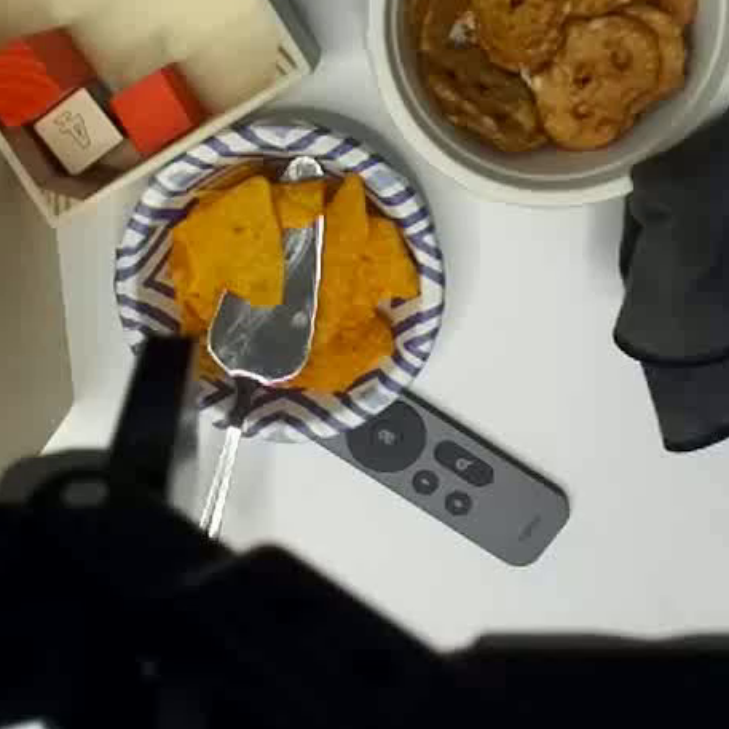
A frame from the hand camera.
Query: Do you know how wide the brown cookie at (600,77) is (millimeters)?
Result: 42 mm
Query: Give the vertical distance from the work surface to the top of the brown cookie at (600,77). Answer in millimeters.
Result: 37 mm
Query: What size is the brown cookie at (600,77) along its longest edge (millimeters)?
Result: 60 mm
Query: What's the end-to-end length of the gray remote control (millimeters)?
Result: 108 mm
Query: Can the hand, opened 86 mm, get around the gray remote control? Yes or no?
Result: yes
